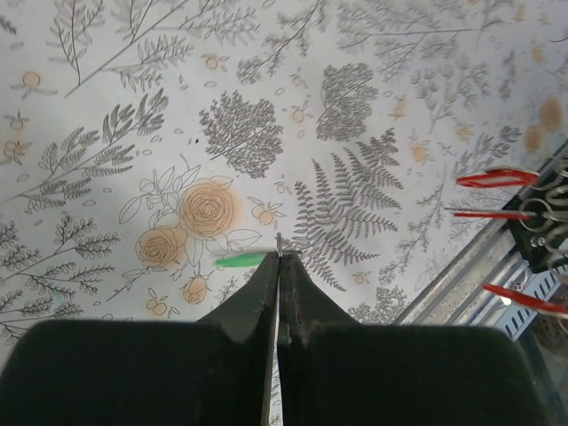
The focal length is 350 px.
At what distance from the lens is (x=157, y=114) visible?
225 mm

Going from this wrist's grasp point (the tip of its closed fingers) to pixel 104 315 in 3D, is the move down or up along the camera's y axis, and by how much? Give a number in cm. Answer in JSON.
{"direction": "down", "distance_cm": 4.4}

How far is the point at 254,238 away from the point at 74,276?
4.65 inches

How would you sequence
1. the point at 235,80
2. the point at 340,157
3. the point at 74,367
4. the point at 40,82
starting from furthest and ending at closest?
the point at 340,157 → the point at 235,80 → the point at 40,82 → the point at 74,367

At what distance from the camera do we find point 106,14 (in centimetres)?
21.0

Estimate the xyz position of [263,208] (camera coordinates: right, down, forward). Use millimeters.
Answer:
(-17, -7, 257)

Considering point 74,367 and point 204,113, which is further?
point 204,113

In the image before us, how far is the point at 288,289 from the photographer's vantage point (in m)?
0.100

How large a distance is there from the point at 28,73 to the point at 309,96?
0.181 metres

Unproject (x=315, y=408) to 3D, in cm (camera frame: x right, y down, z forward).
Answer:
(0.3, 1.7, 3.0)

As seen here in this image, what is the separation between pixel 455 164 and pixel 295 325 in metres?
0.311

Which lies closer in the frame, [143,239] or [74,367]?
[74,367]

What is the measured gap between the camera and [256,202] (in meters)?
0.255

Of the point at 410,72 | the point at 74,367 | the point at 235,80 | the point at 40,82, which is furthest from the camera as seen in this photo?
the point at 410,72

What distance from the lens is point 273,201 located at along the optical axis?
0.260 meters

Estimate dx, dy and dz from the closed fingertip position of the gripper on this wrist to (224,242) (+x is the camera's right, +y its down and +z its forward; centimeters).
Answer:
(-4.0, -0.1, 9.8)

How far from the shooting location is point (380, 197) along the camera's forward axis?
297 millimetres

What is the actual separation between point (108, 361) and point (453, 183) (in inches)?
13.78

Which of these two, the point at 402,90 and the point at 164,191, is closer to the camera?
the point at 164,191

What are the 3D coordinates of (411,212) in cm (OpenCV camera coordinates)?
(11.3, -0.5, 31.1)

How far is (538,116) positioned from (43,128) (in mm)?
455

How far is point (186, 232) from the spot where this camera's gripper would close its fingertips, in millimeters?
109

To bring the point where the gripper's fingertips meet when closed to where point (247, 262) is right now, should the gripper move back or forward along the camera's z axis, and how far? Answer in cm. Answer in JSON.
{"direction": "forward", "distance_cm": 10.6}

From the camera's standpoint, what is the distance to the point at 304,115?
10.45 inches

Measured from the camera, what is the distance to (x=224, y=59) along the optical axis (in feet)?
0.786

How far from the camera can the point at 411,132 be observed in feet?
1.004

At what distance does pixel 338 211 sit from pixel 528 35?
29.2cm
